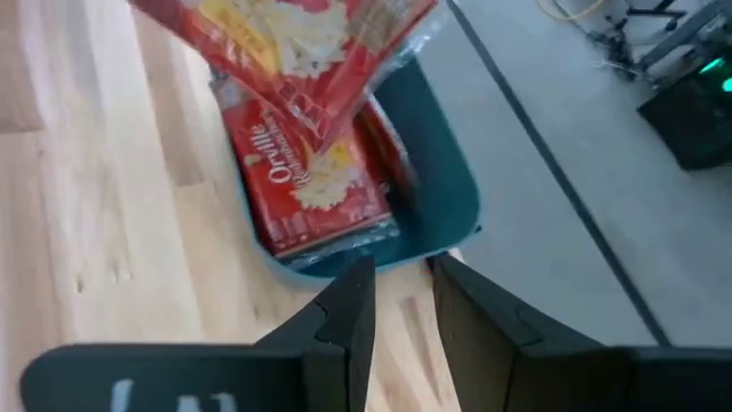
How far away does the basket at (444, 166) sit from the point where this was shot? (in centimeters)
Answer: The basket at (444, 166) sits about 35.9 cm away.
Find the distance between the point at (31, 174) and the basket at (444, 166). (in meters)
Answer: Looks like 0.376 m.
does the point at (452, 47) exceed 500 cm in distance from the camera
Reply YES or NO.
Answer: NO
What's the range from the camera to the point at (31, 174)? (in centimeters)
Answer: Around 32.8 cm.
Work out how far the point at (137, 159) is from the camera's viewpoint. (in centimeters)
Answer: Looks like 36.5 cm.
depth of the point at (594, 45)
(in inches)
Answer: Estimated at 94.5 in.
